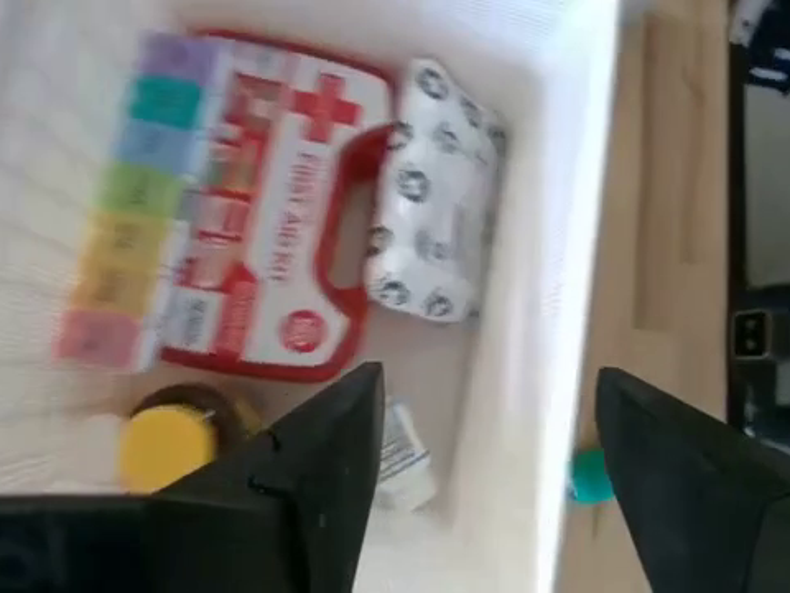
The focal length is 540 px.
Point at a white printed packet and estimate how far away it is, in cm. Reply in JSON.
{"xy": [438, 188], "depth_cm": 38.9}
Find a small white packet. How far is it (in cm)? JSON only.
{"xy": [405, 462], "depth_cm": 40.0}
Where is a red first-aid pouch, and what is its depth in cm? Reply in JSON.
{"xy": [255, 223], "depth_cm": 37.0}
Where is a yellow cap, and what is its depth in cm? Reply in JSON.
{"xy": [168, 445], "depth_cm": 29.3}
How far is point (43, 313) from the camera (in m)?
0.301
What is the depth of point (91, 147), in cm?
32.0
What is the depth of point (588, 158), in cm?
28.4
